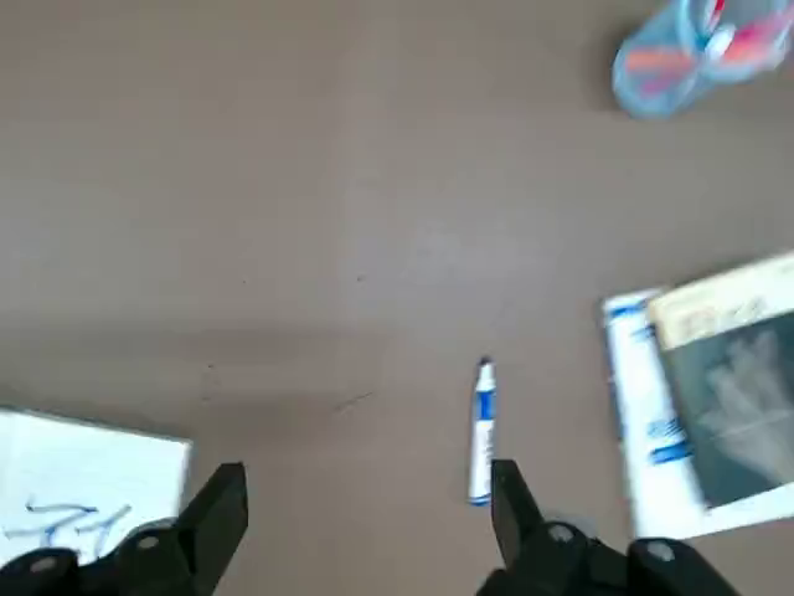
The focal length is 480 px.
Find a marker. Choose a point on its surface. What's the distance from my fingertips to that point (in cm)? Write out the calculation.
Where the fingertips would meet: pixel (372, 468), depth ~ 15.6 cm
Marker: pixel (486, 384), depth ~ 45.1 cm
Ahead = object depth - fingertip depth = 45.1 - 15.6 = 29.5 cm
Right of the fingertips ~ 9.2 cm
Down from the fingertips ~ 2.4 cm
Straight-line distance = sqrt(ahead**2 + right**2 + down**2) = sqrt(29.5**2 + 9.2**2 + 2.4**2) = 31.0 cm
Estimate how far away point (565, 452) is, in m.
0.46
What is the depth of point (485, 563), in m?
0.45
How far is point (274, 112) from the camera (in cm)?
43.7
